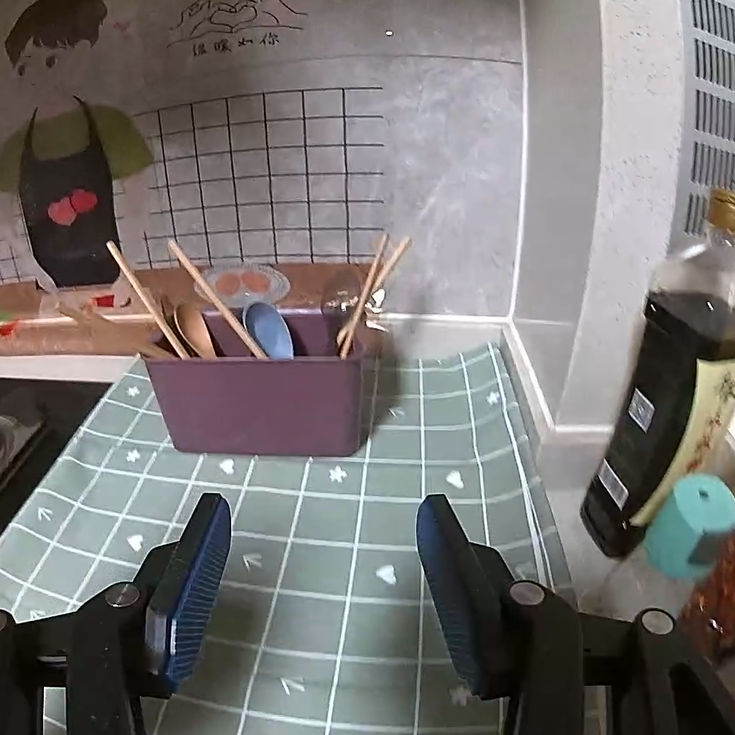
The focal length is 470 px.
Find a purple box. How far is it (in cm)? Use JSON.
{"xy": [235, 404], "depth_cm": 39.0}
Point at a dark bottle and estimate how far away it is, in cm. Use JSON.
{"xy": [709, 305], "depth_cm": 21.2}
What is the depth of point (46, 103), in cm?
42.6
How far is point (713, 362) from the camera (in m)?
0.19
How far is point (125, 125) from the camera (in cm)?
44.0
